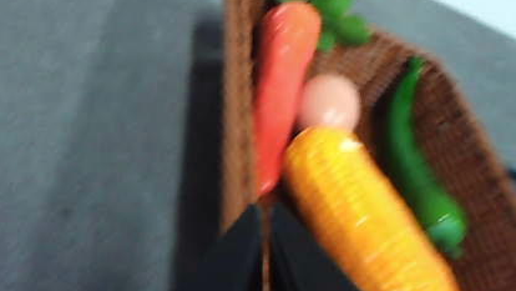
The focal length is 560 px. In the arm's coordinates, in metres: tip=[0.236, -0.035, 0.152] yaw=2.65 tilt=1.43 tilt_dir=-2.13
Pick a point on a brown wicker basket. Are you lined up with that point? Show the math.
Brown wicker basket: pixel (507, 270)
Spot straight below the gripper: below the image
Offset right in the image: about 0.190 m
Offset up in the image: about 0.133 m
Image right, in the arm's axes = (cos(yaw), sin(yaw)) = (cos(2.65), sin(2.65)) = (-0.882, 0.472)
Image up, in the arm's axes = (-sin(yaw), cos(yaw)) = (-0.472, -0.882)
Move = offset right * image right + offset up * image up = 0.190 * (-0.882, 0.472) + 0.133 * (-0.472, -0.882) = (-0.230, -0.028) m
Target = tip + move = (0.236, -0.035) + (-0.230, -0.028) = (0.006, -0.063) m
Length of the move = sqrt((-0.230)^2 + (-0.028)^2) = 0.232 m
Lined up (within 0.02 m)? 0.232 >= 0.02, so no
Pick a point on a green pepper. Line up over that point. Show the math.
Green pepper: pixel (440, 216)
Spot straight below the gripper: below the image
Offset right in the image: about 0.150 m
Offset up in the image: about 0.153 m
Image right, in the arm's axes = (cos(yaw), sin(yaw)) = (cos(2.65), sin(2.65)) = (-0.882, 0.472)
Image up, in the arm's axes = (-sin(yaw), cos(yaw)) = (-0.472, -0.882)
Move = offset right * image right + offset up * image up = 0.150 * (-0.882, 0.472) + 0.153 * (-0.472, -0.882) = (-0.205, -0.064) m
Target = tip + move = (0.236, -0.035) + (-0.205, -0.064) = (0.031, -0.099) m
Length of the move = sqrt((-0.205)^2 + (-0.064)^2) = 0.215 m
Lined up before moving (within 0.02 m)? 0.215 >= 0.02, so no
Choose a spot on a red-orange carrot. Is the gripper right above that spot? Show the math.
Red-orange carrot: pixel (291, 25)
Spot straight below the gripper: below the image
Offset right in the image: about 0.039 m
Offset up in the image: about 0.244 m
Image right, in the arm's axes = (cos(yaw), sin(yaw)) = (cos(2.65), sin(2.65)) = (-0.882, 0.472)
Image up, in the arm's axes = (-sin(yaw), cos(yaw)) = (-0.472, -0.882)
Move = offset right * image right + offset up * image up = 0.039 * (-0.882, 0.472) + 0.244 * (-0.472, -0.882) = (-0.150, -0.197) m
Target = tip + move = (0.236, -0.035) + (-0.150, -0.197) = (0.086, -0.232) m
Length of the move = sqrt((-0.150)^2 + (-0.197)^2) = 0.248 m
Lined up (within 0.02 m)? 0.248 >= 0.02, so no
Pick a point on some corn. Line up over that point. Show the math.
Corn: pixel (360, 220)
Spot straight below the gripper: below the image
Offset right in the image: about 0.086 m
Offset up in the image: about 0.113 m
Image right, in the arm's axes = (cos(yaw), sin(yaw)) = (cos(2.65), sin(2.65)) = (-0.882, 0.472)
Image up, in the arm's axes = (-sin(yaw), cos(yaw)) = (-0.472, -0.882)
Move = offset right * image right + offset up * image up = 0.086 * (-0.882, 0.472) + 0.113 * (-0.472, -0.882) = (-0.129, -0.059) m
Target = tip + move = (0.236, -0.035) + (-0.129, -0.059) = (0.107, -0.094) m
Length of the move = sqrt((-0.129)^2 + (-0.059)^2) = 0.142 m
Lined up before moving (within 0.02 m)? 0.142 >= 0.02, so no
